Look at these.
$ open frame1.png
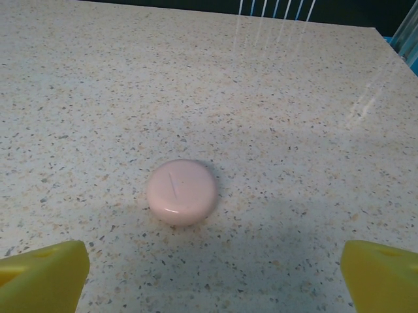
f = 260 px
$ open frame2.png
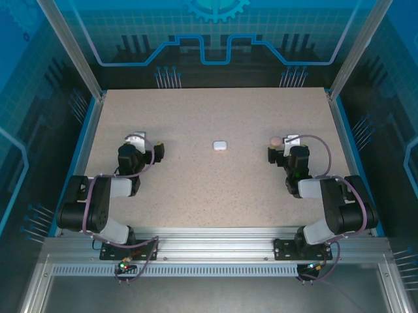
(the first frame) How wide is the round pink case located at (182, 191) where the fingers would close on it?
47 millimeters
